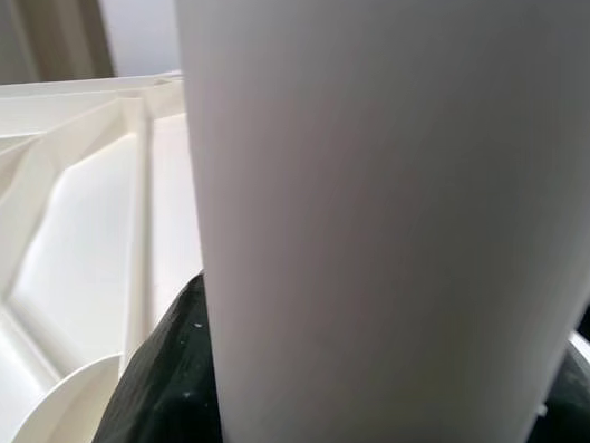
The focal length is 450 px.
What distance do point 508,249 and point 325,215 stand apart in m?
0.02

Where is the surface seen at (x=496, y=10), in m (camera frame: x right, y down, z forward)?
(0.018, -0.019, 0.040)

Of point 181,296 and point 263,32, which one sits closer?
point 263,32

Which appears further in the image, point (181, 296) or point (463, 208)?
point (181, 296)

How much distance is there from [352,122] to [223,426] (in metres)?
0.04

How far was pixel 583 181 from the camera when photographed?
0.157ft

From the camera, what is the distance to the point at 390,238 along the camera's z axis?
49 millimetres

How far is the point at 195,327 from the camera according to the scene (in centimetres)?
6.7

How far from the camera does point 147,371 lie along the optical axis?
6.1 cm

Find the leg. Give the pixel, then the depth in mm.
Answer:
(387, 213), 48 mm

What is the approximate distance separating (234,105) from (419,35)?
0.02 metres

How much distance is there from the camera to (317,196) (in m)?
0.05

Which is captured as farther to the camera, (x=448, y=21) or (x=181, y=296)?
(x=181, y=296)

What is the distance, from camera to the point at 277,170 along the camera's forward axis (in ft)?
0.16

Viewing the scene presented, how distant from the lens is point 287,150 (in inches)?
1.86

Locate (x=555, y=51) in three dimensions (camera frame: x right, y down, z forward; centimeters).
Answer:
(2.4, -1.6, 4.1)

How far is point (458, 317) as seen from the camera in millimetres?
53

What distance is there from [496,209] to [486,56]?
16 millimetres
